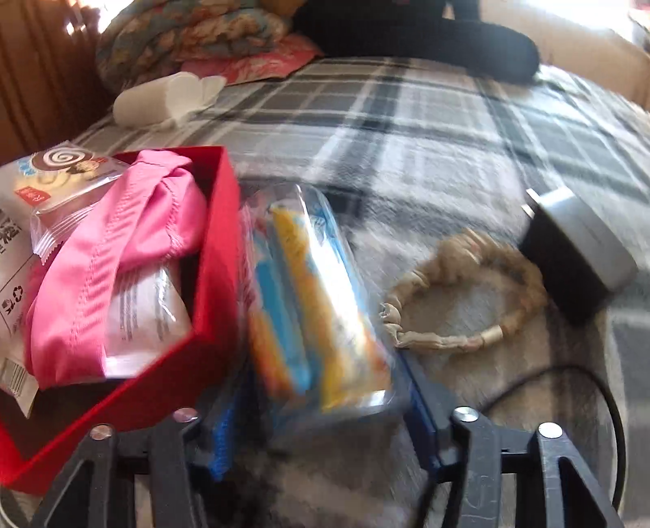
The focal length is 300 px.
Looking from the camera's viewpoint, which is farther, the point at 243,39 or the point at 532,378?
the point at 243,39

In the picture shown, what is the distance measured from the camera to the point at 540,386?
0.11m

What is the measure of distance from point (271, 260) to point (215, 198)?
8.3cm

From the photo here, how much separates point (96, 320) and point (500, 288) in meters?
0.19

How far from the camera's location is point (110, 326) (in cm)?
9.8

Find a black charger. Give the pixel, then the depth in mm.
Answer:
[577, 260], 113 mm

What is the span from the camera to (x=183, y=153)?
19.7cm

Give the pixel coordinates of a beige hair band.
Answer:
(459,293)

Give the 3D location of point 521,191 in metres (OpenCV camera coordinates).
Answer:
(0.148, -0.065, 0.189)

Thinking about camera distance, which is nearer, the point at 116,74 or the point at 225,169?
the point at 225,169

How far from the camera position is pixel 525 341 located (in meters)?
0.12

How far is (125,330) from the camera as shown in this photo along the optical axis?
101 millimetres

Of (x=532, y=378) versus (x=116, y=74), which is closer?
(x=532, y=378)

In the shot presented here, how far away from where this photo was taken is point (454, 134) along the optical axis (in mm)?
248

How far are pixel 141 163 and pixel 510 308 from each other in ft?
0.72

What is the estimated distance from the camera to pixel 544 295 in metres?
0.13

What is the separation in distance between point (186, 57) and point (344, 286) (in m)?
0.62

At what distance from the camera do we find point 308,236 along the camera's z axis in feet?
0.30

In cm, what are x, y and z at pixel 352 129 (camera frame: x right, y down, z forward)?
(2.4, -13.9, 26.2)

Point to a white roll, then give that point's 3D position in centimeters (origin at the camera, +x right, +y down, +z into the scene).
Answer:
(162,98), at (-22.3, -24.1, 31.1)
